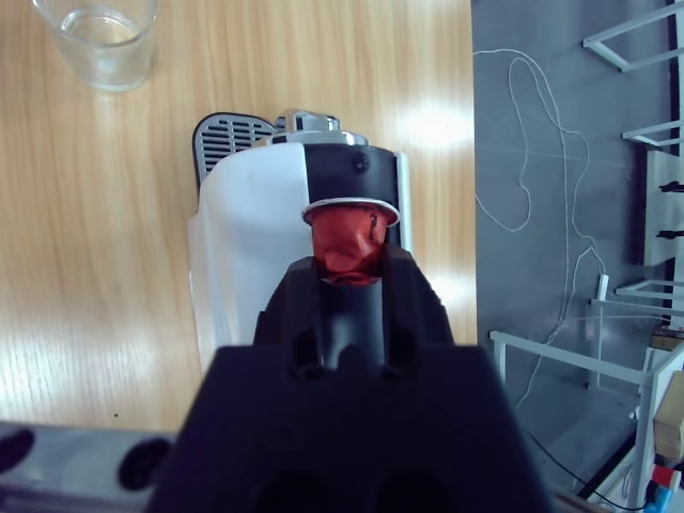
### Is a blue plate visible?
No.

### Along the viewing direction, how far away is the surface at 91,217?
~0.260 metres.

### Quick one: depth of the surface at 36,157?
~0.238 metres.

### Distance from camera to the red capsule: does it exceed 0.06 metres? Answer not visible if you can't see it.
Yes.

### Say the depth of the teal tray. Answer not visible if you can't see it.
not visible

